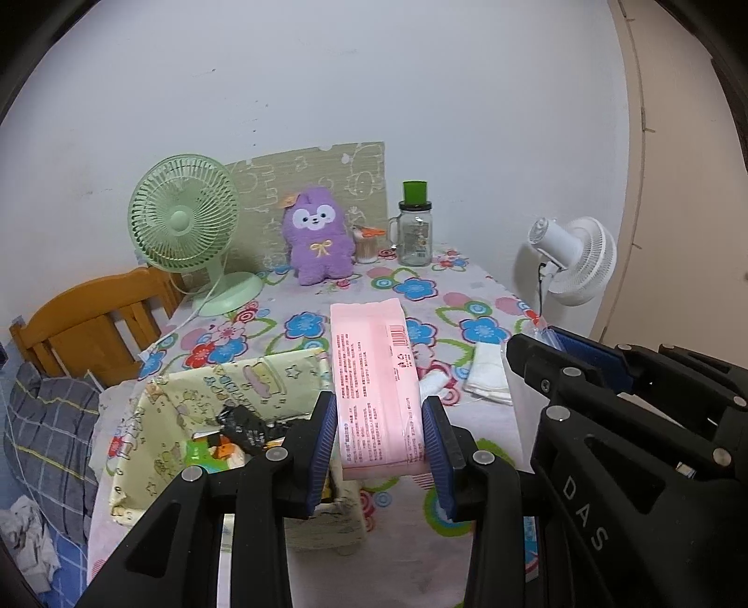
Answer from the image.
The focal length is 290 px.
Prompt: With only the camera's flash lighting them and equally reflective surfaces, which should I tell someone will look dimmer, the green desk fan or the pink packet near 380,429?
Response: the green desk fan

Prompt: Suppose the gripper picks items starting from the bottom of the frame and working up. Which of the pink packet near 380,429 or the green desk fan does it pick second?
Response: the green desk fan

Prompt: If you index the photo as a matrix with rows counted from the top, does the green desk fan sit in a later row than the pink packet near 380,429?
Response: no

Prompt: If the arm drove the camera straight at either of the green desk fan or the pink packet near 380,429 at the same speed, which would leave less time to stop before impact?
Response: the pink packet

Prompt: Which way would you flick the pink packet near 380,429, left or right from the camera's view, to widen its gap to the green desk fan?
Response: right

